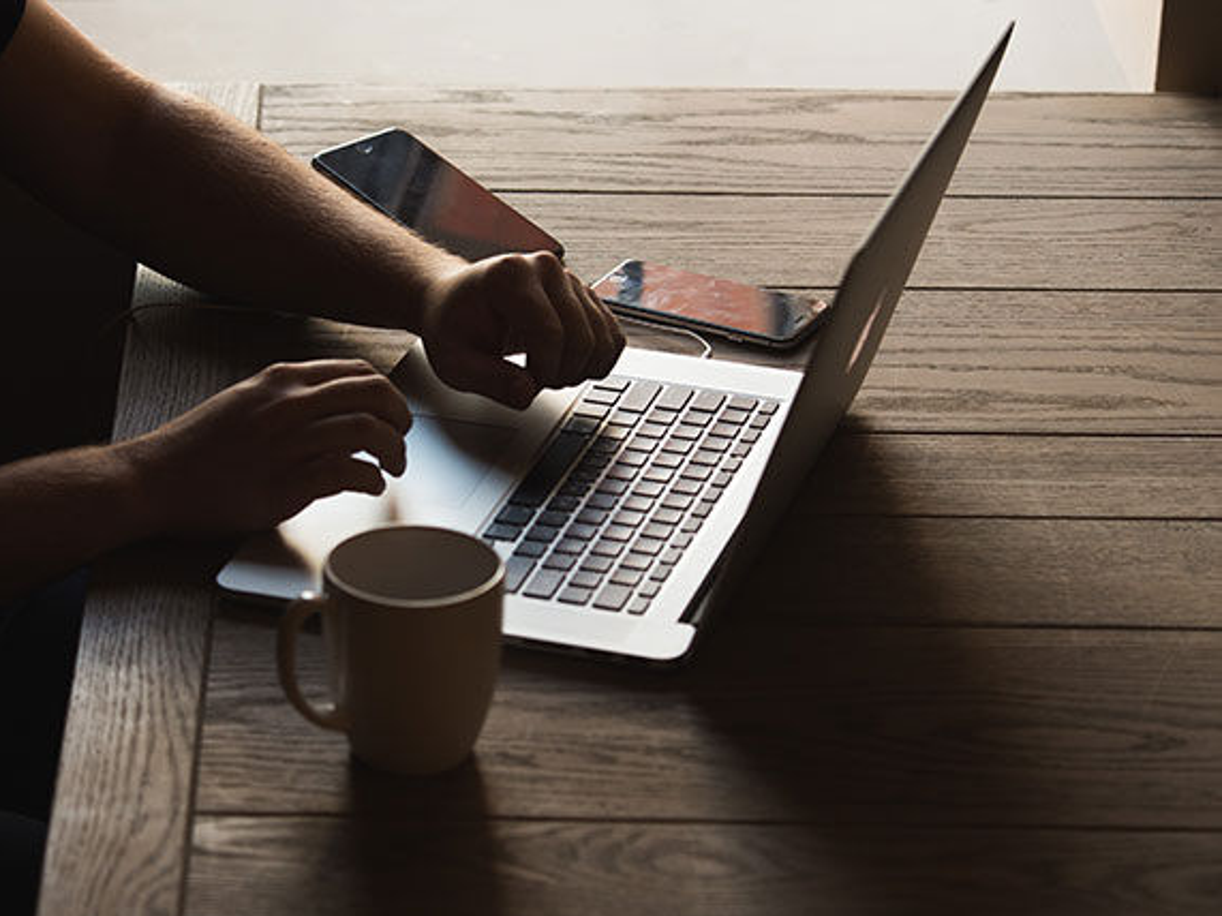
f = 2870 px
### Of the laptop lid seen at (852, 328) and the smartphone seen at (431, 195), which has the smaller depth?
laptop lid

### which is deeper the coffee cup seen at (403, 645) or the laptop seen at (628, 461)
laptop

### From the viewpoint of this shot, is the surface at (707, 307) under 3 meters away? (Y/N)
Y

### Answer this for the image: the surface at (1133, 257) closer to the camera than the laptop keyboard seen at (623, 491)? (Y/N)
N

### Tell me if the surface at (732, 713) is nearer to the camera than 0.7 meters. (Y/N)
N

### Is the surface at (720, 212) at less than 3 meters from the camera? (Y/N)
Y

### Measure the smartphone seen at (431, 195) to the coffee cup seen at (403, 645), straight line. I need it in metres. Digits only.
0.61

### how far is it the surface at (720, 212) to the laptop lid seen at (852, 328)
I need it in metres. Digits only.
0.44

